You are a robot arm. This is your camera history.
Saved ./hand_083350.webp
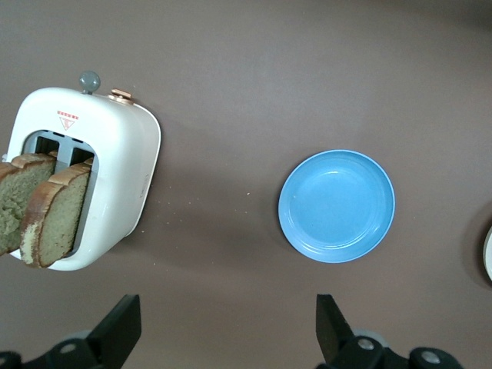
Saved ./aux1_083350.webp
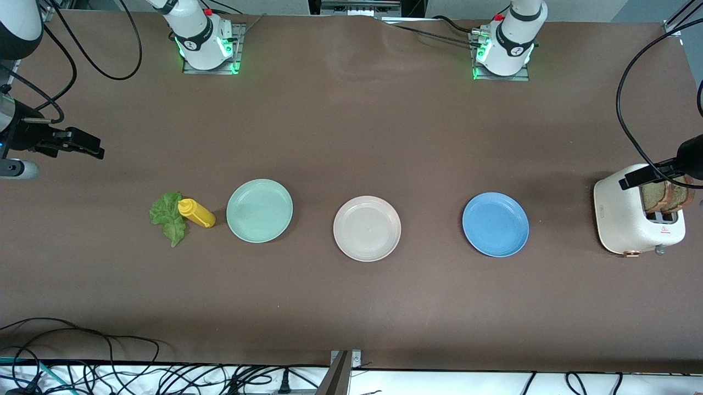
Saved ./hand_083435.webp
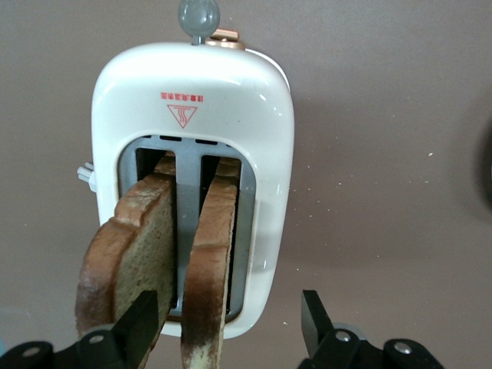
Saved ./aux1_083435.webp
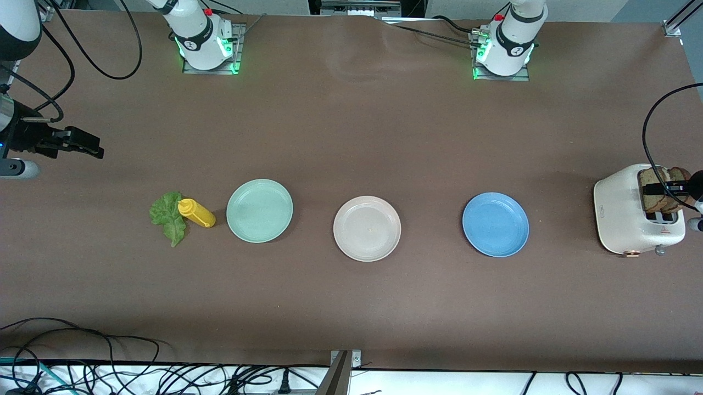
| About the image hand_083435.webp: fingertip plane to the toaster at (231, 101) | 1.2 cm. |
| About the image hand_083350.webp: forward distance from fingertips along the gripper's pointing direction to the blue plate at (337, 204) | 36.3 cm. |
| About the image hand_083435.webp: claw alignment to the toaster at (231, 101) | 0.1 cm to the right and 11.0 cm up. |
